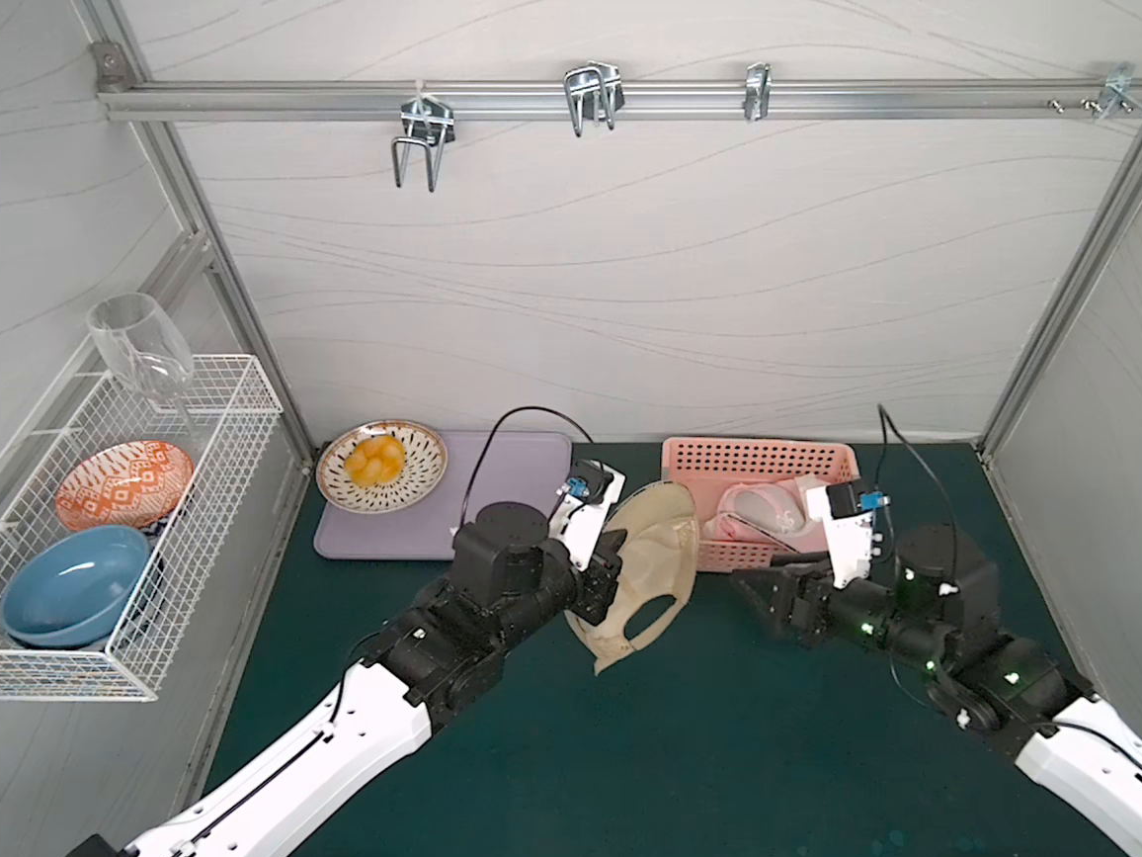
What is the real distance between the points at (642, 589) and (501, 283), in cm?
48.3
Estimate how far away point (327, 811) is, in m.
0.473
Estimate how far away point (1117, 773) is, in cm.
47.5
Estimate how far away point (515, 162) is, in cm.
89.5
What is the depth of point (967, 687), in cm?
53.2
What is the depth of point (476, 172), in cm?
89.1
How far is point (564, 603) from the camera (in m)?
0.624
